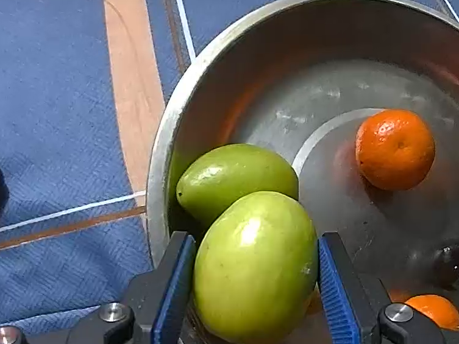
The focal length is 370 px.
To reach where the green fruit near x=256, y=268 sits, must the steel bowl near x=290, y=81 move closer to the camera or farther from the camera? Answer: closer
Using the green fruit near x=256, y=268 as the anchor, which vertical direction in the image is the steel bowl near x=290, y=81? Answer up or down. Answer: up
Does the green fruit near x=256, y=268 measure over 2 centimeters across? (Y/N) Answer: Y
